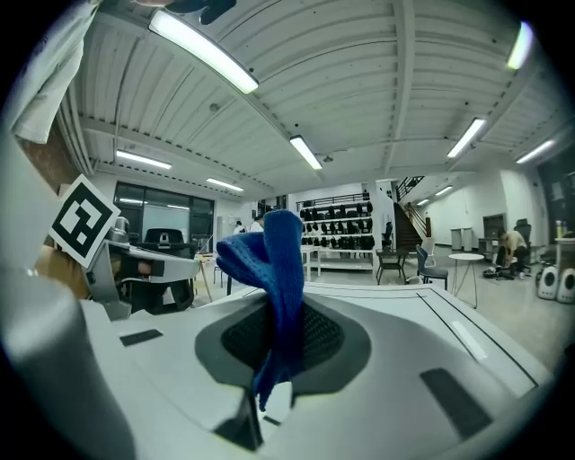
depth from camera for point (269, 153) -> roughly 2.757 metres
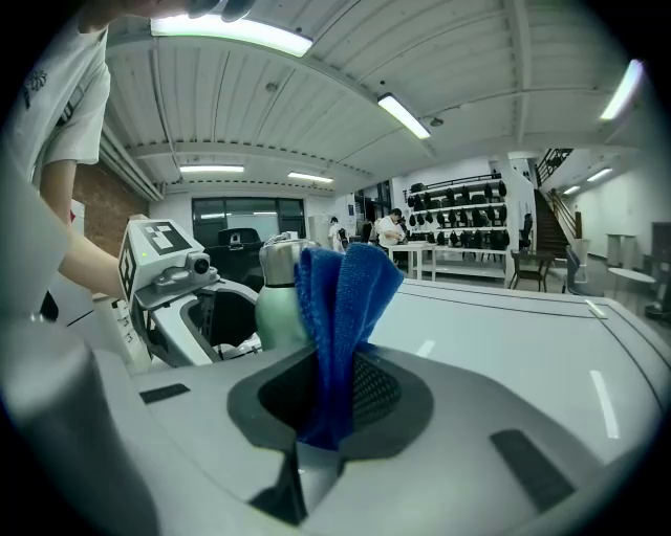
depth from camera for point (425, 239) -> roughly 3.046 metres
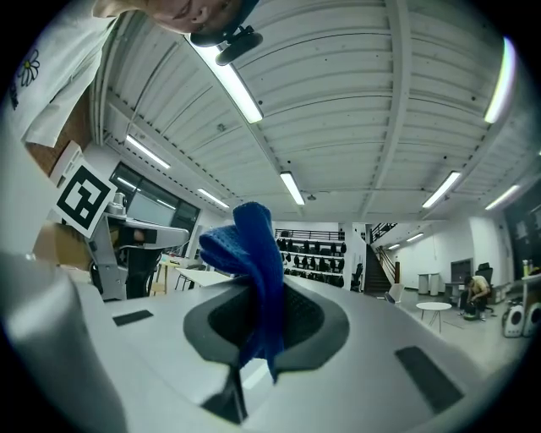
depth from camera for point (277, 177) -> roughly 2.461 metres
